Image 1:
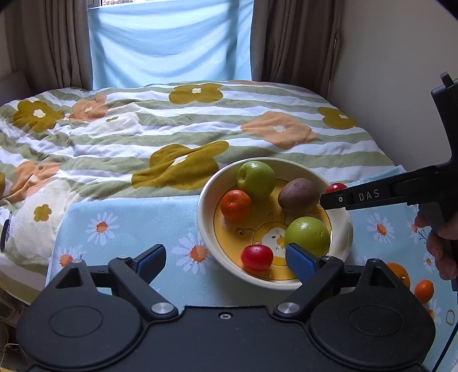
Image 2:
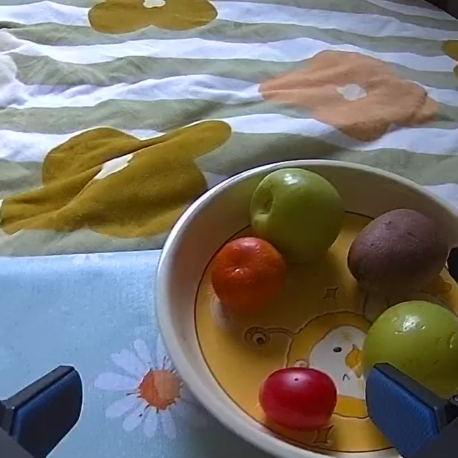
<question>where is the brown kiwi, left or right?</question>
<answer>right</answer>
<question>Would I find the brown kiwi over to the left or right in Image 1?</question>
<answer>right</answer>
